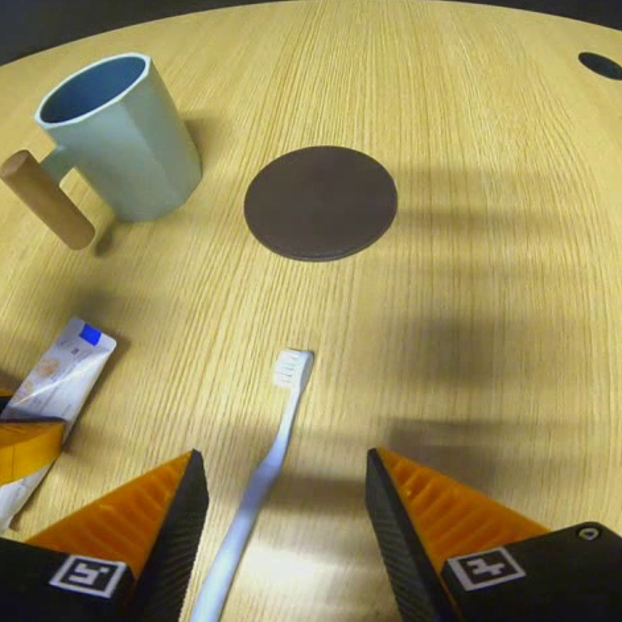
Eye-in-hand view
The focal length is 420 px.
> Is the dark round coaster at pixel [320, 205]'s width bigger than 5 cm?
Yes
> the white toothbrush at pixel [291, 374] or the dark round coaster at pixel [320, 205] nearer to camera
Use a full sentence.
Depth-wise, of the white toothbrush at pixel [291, 374] and the dark round coaster at pixel [320, 205], the nearer is the white toothbrush.
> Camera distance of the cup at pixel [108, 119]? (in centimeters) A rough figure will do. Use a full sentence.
The picture puts the cup at pixel [108, 119] at a depth of 19 cm.
